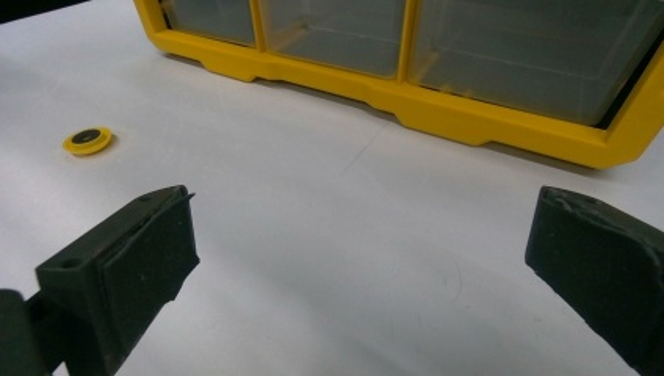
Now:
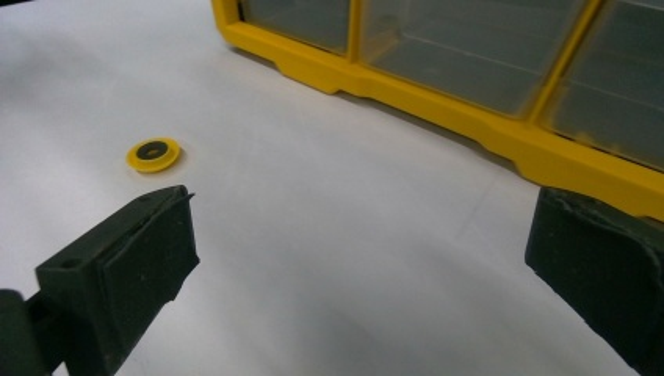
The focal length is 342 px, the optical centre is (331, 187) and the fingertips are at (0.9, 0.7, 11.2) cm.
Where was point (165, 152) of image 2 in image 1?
[97, 137]
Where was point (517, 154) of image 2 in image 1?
[396, 107]
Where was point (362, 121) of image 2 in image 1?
[275, 100]
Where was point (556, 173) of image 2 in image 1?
[427, 118]
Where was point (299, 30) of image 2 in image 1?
[217, 30]
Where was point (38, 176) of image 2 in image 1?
out of view
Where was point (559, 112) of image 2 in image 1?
[429, 71]
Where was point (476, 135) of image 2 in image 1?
[364, 97]
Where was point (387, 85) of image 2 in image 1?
[290, 66]
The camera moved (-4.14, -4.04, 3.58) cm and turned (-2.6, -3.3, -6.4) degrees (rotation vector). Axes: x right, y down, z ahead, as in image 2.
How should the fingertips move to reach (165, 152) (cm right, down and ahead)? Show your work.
In image 1: (97, 137)
Lens distortion: small
With the camera's turn undone = (97, 137) rotated by (2.6, 3.3, 6.4) degrees = (130, 99)
Shift in y = 99 - 152 = -53 px
Pixels from centre = 99 - 187 = -88 px
Depth = (focal length * move down - pixels from centre * move ahead) / shift = (342 * (-4.04) - (-88) * 3.58) / (-53) = (-1381.68 - (-315.04)) / (-53) = -1066.64 / (-53) = 20.1 cm
Right of the camera = (x - centre x) * depth / focal length = (165 - 331) * 20.1 / 342 = -9.8 cm
Down from the camera = (y - centre y) * depth / focal length = (152 - 187) * 20.1 / 342 = -2.1 cm
From the fingertips = (right, down, depth) - fingertips = (-9.8, -2.1, 20.1) - (0.9, 0.7, 11.2) = (-10.7, -2.8, 8.9) cm
If I closed now, would that point be between the fingertips? no
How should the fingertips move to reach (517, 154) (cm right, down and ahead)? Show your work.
In image 1: (396, 107)
Lens distortion: small
With the camera's turn undone = (396, 107) rotated by (2.6, 3.3, 6.4) degrees = (427, 98)
Shift in x = 427 - 517 = -90 px
Pixels from centre = 427 - 331 = 96 px
Depth = (focal length * move right - pixels from centre * move ahead) / shift = (342 * (-4.14) - 96 * 3.58) / (-90) = (-1415.88 - 343.68) / (-90) = -1759.56 / (-90) = 19.6 cm
Right of the camera = (x - centre x) * depth / focal length = (517 - 331) * 19.6 / 342 = 10.7 cm
Down from the camera = (y - centre y) * depth / focal length = (154 - 187) * 19.6 / 342 = -1.9 cm
From the fingertips = (right, down, depth) - fingertips = (10.7, -1.9, 19.6) - (0.9, 0.7, 11.2) = (9.8, -2.6, 8.4) cm
If I closed now, would that point be between the fingertips? no
